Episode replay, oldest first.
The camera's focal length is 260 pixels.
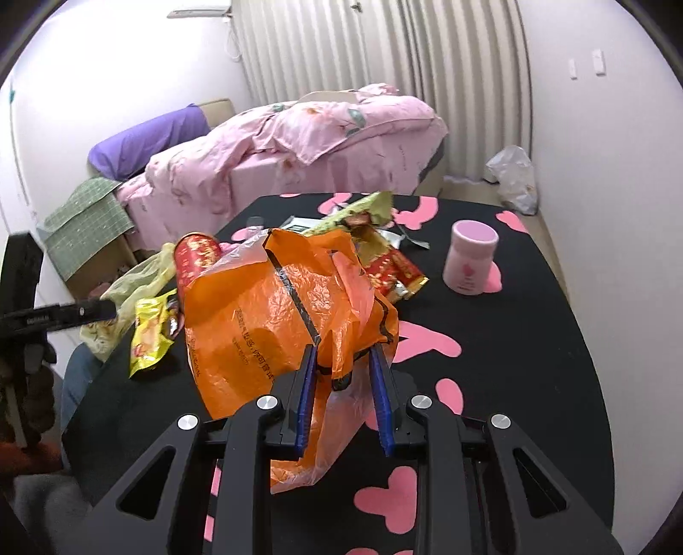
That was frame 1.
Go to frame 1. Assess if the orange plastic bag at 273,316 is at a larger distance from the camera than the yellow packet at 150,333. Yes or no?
No
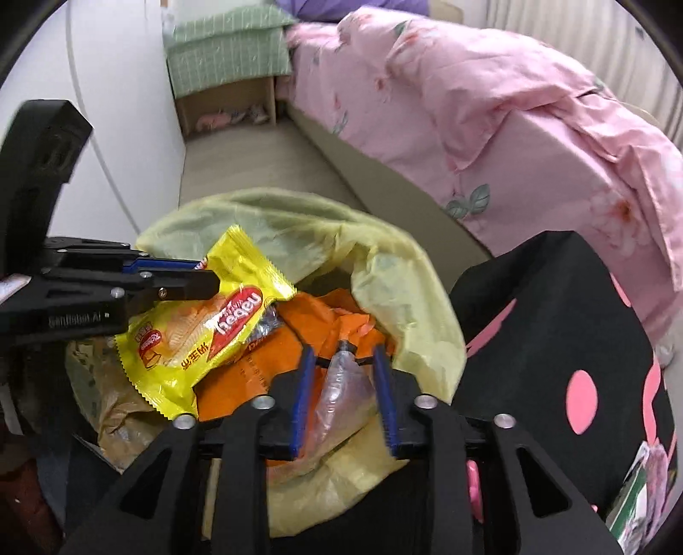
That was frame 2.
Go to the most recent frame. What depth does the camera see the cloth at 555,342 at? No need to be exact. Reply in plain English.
I'd say 127 millimeters.
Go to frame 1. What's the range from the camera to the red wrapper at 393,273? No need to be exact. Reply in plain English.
247 millimeters, roughly.
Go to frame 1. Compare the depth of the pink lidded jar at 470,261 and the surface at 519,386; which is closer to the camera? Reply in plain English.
That would be the surface at 519,386.
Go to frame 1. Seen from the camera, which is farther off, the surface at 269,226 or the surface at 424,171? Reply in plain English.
The surface at 424,171 is more distant.
